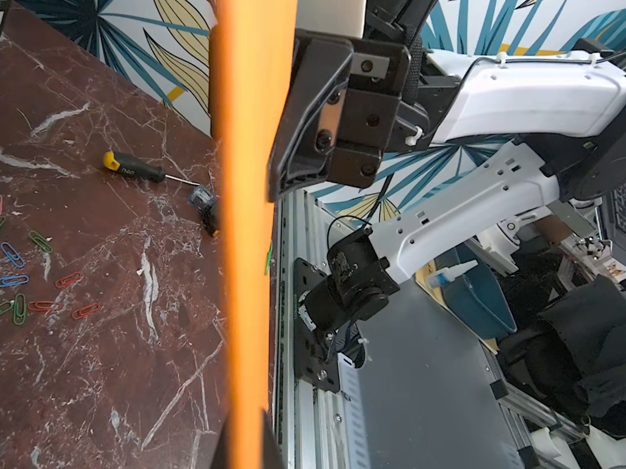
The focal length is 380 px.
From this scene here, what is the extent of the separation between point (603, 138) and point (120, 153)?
52.8 cm

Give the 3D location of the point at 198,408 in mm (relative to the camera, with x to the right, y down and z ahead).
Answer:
(-117, 163, 380)

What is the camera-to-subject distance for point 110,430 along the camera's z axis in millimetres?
309

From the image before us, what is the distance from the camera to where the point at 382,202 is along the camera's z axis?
87.4 centimetres

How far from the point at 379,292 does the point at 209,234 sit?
242mm

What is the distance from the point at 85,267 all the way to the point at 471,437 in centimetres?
65.0

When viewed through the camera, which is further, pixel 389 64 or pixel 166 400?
pixel 166 400

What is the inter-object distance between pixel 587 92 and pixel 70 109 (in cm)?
58.7

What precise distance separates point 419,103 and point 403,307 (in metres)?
0.565

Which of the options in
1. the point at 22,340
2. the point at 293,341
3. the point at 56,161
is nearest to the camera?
the point at 22,340

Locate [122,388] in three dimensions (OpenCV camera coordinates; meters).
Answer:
(-0.176, 0.132, 0.334)

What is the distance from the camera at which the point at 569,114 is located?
1.253 feet

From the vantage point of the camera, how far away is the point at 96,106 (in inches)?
20.45

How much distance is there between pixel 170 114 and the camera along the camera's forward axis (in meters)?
0.648

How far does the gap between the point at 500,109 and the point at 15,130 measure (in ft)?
1.680

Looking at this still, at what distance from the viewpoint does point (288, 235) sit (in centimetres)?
68.3

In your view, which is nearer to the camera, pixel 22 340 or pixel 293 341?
pixel 22 340

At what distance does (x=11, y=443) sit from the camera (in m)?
0.254

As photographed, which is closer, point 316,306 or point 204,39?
point 316,306

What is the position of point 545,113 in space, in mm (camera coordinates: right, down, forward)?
(200, -102, 373)

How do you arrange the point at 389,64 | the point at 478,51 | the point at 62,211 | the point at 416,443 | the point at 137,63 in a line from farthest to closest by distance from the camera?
1. the point at 478,51
2. the point at 137,63
3. the point at 416,443
4. the point at 62,211
5. the point at 389,64

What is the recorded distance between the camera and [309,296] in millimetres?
573

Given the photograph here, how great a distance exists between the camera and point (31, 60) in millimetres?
475
